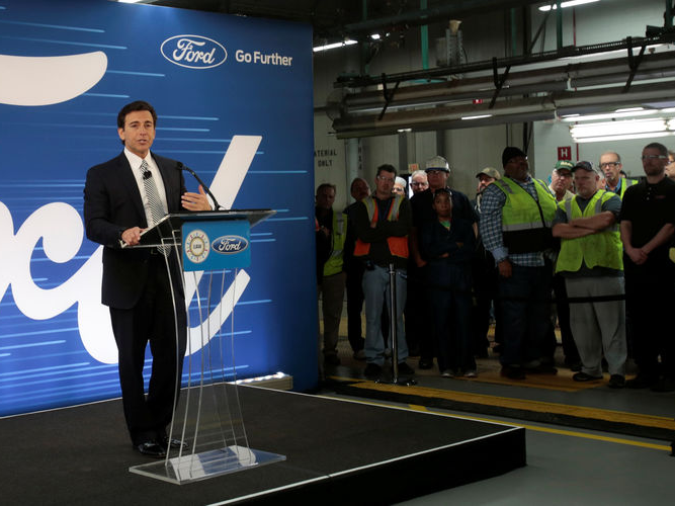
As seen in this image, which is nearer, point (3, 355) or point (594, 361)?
point (3, 355)

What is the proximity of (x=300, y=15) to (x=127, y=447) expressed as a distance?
996cm

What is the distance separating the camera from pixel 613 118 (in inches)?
419

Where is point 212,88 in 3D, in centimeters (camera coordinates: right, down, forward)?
(-84, -110, 583)

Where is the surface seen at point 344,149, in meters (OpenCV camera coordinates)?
(0.13, -1.86, 15.71)

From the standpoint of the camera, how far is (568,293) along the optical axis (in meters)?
6.58

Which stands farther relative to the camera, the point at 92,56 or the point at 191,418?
the point at 92,56

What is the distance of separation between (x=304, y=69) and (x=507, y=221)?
6.07ft

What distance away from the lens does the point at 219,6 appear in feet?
40.2

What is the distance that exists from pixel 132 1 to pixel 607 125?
17.6 feet

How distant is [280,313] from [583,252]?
2236 mm

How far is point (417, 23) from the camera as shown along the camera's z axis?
8.61 m

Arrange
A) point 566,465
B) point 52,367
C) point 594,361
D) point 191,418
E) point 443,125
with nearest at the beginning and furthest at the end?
point 191,418 < point 566,465 < point 52,367 < point 594,361 < point 443,125

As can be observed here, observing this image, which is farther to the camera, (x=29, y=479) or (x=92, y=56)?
(x=92, y=56)

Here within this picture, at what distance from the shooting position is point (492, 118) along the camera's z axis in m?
7.93

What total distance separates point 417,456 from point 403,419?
2.45ft

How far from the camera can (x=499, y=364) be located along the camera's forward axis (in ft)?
24.4

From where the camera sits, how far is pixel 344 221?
25.3 feet

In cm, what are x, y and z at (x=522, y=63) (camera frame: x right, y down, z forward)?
(156, -160, 741)

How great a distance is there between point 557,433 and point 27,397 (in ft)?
10.1

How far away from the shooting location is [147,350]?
18.3 ft

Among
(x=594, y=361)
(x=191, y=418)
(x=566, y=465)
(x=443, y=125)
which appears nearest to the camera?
(x=191, y=418)

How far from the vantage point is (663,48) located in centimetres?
1083
